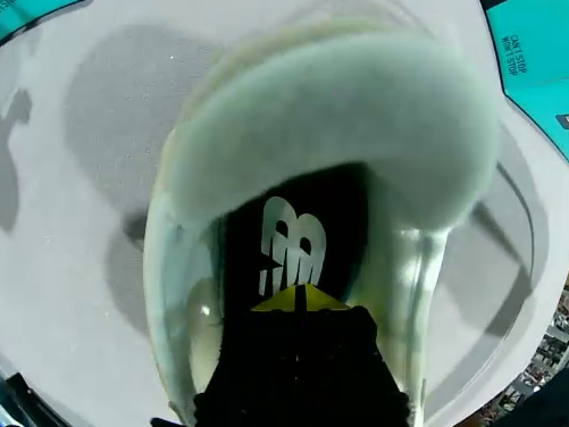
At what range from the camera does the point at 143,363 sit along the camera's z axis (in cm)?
13.7

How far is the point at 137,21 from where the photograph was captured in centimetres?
10.0

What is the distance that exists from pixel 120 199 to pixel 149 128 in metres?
0.044

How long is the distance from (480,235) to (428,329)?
98 mm

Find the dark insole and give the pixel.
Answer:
(293, 244)

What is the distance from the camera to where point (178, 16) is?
10.5cm

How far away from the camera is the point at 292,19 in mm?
116

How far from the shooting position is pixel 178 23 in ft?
0.347

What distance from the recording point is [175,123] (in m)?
0.118

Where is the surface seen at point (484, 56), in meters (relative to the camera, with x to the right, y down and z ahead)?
(0.202, -0.158, 0.140)

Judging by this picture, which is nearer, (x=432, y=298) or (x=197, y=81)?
(x=197, y=81)

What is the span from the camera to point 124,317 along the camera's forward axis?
13.0 centimetres

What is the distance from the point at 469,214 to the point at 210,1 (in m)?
0.254

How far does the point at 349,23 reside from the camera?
0.121 m

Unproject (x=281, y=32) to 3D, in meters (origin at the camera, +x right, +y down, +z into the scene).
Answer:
(-0.004, -0.110, 0.117)

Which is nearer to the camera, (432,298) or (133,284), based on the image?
(133,284)

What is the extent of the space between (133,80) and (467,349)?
40.7 cm

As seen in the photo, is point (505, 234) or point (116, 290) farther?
point (505, 234)
